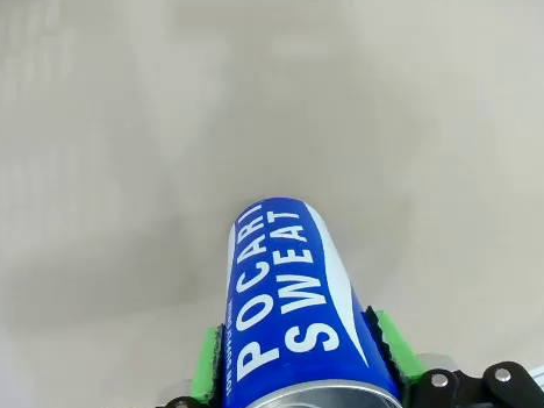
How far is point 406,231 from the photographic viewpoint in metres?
0.226

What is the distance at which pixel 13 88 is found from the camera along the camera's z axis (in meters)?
0.180

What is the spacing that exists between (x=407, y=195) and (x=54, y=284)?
0.679ft

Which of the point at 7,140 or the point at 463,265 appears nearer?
the point at 7,140

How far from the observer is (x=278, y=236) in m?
0.167

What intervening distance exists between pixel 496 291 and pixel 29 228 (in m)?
0.291

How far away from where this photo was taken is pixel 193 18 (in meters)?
0.178

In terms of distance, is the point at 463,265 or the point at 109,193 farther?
the point at 463,265

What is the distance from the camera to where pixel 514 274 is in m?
0.244

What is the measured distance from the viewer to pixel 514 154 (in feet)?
0.701

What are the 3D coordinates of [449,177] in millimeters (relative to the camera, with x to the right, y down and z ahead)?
(96, -16, 216)

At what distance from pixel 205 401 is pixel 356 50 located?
163 mm

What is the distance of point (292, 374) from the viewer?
9.7cm

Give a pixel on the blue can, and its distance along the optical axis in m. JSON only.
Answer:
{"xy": [291, 323], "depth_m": 0.114}

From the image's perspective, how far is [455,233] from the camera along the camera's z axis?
22.9 centimetres

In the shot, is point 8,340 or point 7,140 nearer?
point 7,140

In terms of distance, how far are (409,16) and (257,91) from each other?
8.3 cm

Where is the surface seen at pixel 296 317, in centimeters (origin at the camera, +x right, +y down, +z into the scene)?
(0.7, 3.2, 11.6)
